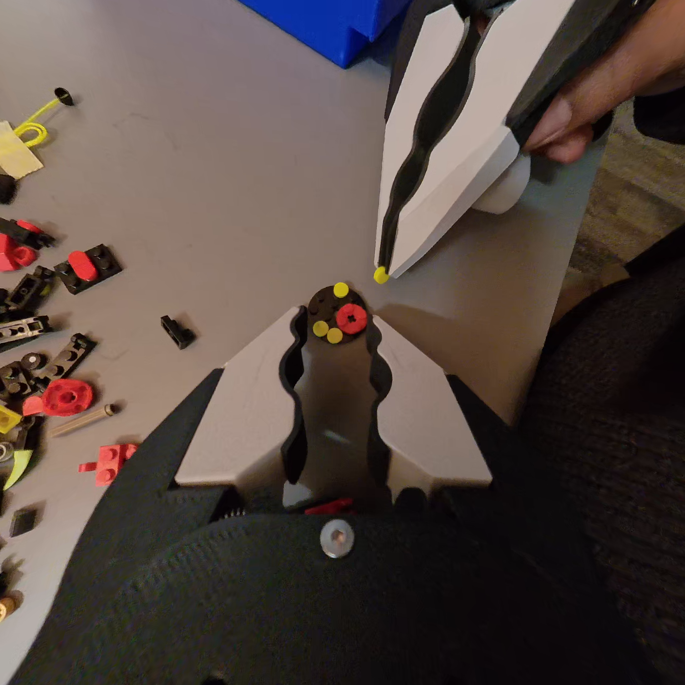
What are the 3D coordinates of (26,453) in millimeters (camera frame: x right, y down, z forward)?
(-132, 47, 120)

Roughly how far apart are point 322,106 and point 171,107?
0.090 meters

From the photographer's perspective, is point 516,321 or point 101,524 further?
point 516,321

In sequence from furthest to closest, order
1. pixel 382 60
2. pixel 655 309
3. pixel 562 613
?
1. pixel 382 60
2. pixel 655 309
3. pixel 562 613

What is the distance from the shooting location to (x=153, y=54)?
17.5 cm

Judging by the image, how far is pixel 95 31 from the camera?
173 mm

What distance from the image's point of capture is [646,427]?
11.3cm

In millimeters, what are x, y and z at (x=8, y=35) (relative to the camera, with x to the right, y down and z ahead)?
(-191, -176, 164)

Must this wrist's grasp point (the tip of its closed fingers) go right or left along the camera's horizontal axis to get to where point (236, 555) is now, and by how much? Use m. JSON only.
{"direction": "left", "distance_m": 0.018}

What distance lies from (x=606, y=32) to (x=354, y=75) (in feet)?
0.525

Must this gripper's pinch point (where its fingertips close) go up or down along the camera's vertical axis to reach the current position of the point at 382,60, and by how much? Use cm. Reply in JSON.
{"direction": "up", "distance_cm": 18.0}

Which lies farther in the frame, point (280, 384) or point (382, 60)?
point (382, 60)

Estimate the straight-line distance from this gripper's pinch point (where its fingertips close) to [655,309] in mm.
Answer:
168

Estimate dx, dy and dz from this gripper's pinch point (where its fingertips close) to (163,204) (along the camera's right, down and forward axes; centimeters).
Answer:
(-9.8, -6.0, 0.4)

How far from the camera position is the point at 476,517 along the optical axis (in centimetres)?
5.7

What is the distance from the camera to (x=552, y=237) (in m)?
0.186

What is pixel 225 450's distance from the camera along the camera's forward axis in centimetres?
6.9

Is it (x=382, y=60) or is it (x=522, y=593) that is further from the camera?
(x=382, y=60)

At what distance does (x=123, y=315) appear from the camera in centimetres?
14.2

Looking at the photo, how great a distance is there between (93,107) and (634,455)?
1.022 feet

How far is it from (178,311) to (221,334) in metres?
0.025

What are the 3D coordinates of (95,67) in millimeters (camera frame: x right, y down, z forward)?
(-144, -161, 168)

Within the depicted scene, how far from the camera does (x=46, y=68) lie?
163 mm

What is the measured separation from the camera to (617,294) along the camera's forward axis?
17.4 cm

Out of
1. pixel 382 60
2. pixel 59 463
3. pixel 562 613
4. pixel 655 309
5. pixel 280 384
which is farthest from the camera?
pixel 382 60

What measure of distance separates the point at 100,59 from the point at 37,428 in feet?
0.687

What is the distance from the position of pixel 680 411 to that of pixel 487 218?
0.133 metres
